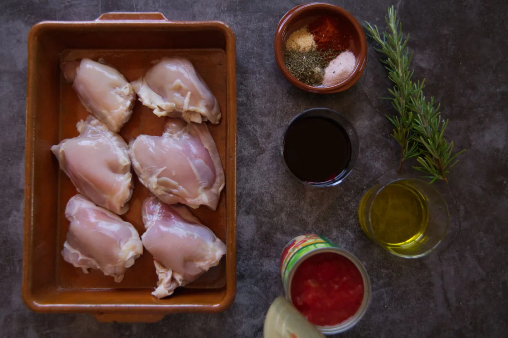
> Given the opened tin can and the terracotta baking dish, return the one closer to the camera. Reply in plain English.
The opened tin can is closer to the camera.
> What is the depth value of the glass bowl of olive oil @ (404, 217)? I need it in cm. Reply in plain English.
Depth: 49.1 centimetres.
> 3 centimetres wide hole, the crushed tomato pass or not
No
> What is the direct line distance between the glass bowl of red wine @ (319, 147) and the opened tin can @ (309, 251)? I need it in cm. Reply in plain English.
My estimate is 11.8 centimetres.
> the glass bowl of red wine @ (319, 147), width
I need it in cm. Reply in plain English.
Looks like 7.8 centimetres.
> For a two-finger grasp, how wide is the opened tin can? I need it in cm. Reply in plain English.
Looks like 6.7 centimetres.
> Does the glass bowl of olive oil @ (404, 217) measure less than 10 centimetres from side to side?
Yes
